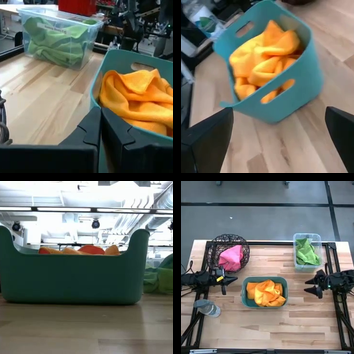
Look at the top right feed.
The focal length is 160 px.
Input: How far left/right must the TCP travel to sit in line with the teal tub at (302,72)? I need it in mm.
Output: right 42
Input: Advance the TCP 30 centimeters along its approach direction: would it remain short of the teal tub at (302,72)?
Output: No
